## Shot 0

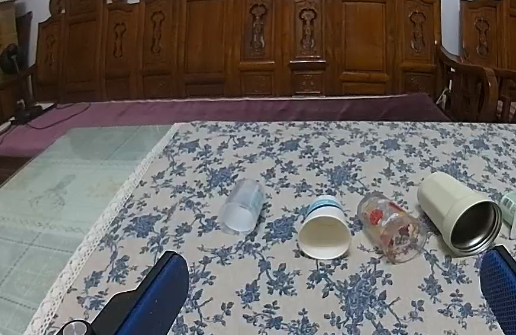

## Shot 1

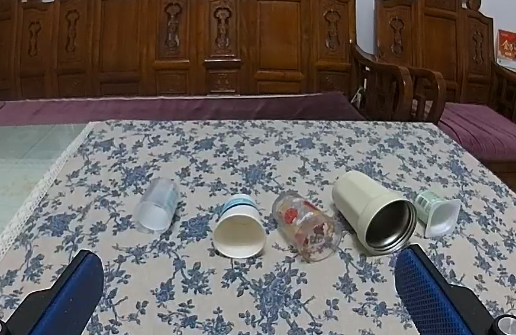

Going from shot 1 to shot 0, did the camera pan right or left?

Left.

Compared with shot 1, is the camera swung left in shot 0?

Yes.

